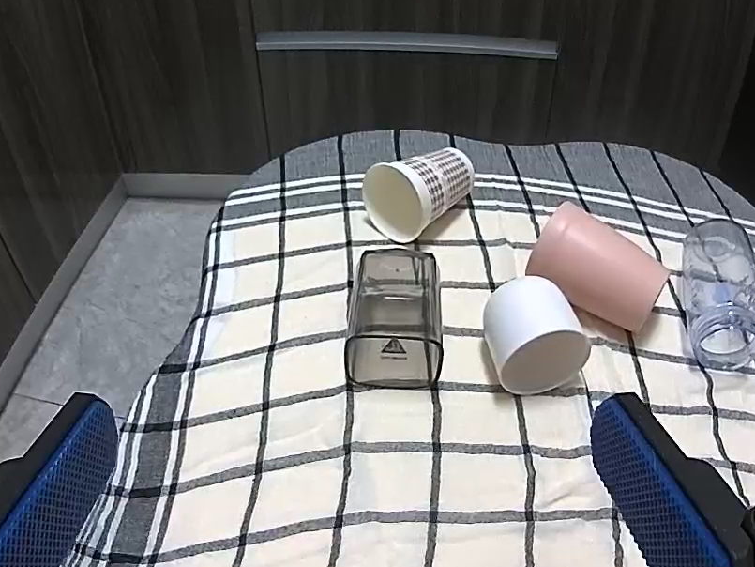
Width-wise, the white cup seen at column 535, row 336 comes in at 6.5 centimetres.
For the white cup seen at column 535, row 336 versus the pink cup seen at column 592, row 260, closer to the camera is the white cup.
